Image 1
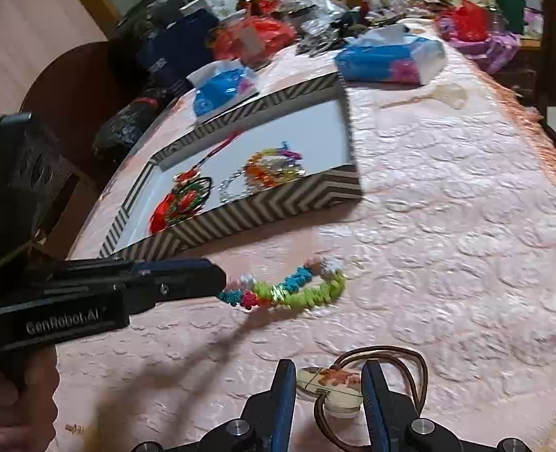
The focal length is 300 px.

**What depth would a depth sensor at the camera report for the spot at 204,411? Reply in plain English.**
The depth of the spot at 204,411 is 7.0 inches.

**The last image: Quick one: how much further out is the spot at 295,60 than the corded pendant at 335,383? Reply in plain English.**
The offset in depth of the spot at 295,60 relative to the corded pendant at 335,383 is 20.4 inches.

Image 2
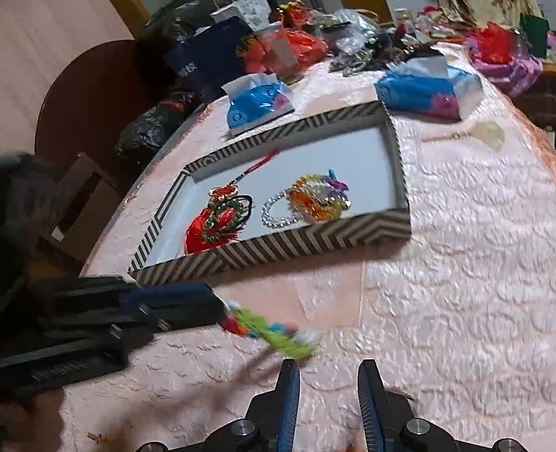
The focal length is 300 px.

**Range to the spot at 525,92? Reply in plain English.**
The distance from the camera to the spot at 525,92 comes out to 45.5 inches.

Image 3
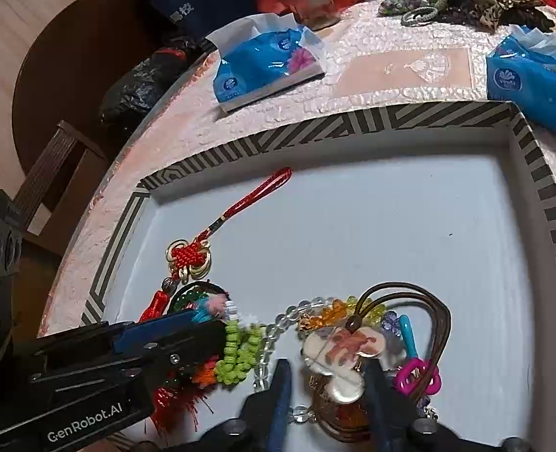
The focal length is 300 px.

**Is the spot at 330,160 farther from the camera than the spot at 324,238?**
Yes.

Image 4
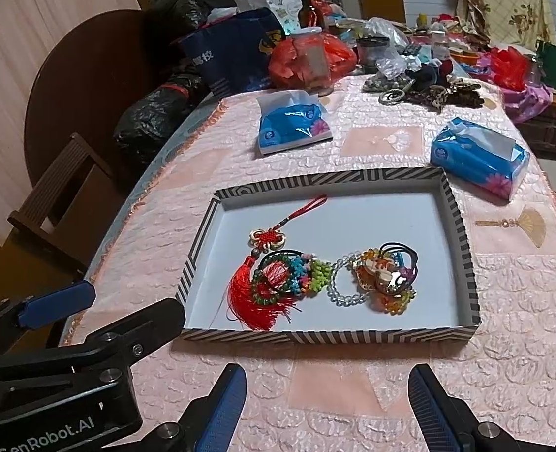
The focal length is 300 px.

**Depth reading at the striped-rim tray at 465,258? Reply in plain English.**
Measured from the camera, the striped-rim tray at 465,258 is 10.5 inches away.

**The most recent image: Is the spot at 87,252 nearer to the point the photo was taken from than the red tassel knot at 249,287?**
No.

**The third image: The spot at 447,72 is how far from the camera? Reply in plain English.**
The camera is separated from the spot at 447,72 by 9.2 inches.

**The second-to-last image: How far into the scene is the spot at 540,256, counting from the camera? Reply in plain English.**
The photo places the spot at 540,256 at a depth of 4.1 inches.

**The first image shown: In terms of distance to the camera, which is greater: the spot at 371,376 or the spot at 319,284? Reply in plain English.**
Looking at the spot at 371,376 and the spot at 319,284, the one further back is the spot at 319,284.

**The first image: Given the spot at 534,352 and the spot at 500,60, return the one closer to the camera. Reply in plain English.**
When the spot at 534,352 and the spot at 500,60 are compared by distance to the camera, the closer is the spot at 534,352.

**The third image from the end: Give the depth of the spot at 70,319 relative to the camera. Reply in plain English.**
Relative to the camera, the spot at 70,319 sits at a depth of 4.6 inches.

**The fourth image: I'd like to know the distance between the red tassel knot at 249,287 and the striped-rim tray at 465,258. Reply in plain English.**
The Euclidean distance from the red tassel knot at 249,287 to the striped-rim tray at 465,258 measures 9.7 inches.

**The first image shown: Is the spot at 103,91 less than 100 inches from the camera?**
Yes.

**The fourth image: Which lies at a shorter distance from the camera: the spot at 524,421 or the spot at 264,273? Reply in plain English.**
In the comparison between the spot at 524,421 and the spot at 264,273, the closer to the camera is the spot at 524,421.

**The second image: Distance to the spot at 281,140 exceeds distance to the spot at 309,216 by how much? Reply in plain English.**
Compared with the spot at 309,216, the spot at 281,140 is farther from the lens by 5.1 inches.

